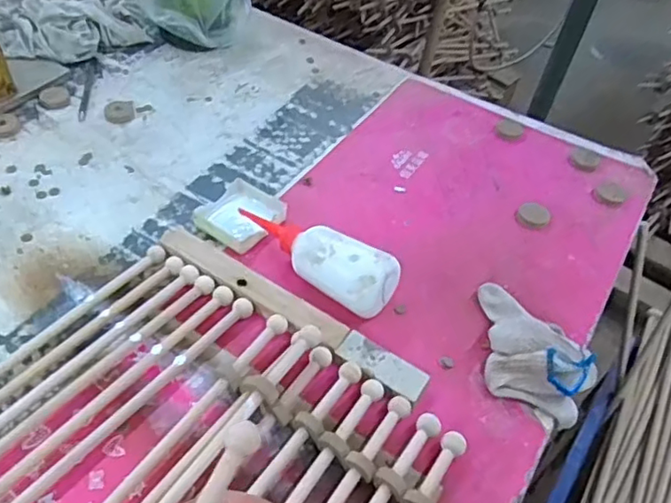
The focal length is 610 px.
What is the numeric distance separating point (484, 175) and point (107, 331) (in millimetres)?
459

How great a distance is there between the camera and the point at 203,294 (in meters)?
0.571

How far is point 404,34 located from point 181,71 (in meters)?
0.837

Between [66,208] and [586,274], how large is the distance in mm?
553

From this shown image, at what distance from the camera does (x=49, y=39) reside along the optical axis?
0.785m

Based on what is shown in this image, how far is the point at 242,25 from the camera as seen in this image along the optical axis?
856 millimetres

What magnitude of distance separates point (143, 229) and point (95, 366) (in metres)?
0.166

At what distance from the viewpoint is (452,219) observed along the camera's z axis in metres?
0.688

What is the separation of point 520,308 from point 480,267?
0.081 meters

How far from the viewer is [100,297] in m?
0.555

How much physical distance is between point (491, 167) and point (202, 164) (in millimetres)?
347

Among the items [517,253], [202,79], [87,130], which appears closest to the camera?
[517,253]

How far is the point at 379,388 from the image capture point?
1.679ft

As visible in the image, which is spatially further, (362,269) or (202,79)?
(202,79)

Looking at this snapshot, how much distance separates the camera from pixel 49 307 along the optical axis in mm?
551

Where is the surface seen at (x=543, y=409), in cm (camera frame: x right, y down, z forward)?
(17.8, 13.5, 52.5)

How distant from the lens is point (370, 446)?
19.20 inches

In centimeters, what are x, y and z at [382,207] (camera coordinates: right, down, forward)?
(5.3, -4.9, 68.5)

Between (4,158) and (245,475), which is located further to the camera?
(4,158)

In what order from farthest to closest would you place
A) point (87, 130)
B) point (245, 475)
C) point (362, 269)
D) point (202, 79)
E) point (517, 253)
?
point (202, 79) > point (87, 130) > point (517, 253) > point (362, 269) > point (245, 475)

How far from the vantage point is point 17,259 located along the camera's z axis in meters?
0.584

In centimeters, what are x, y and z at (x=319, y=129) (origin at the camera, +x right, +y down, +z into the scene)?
(-2.0, -15.4, 77.0)

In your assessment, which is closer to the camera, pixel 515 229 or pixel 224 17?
pixel 515 229
